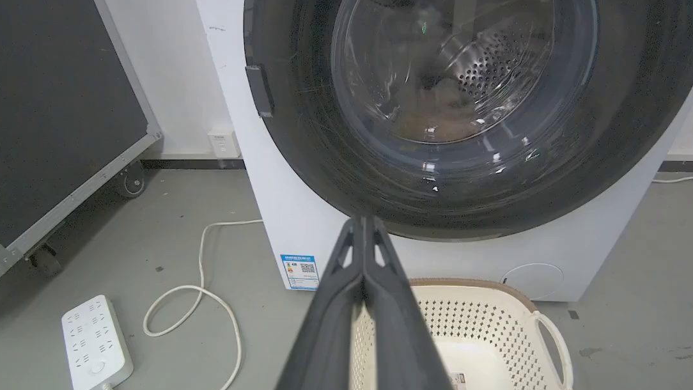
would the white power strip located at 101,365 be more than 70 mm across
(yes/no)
Yes.

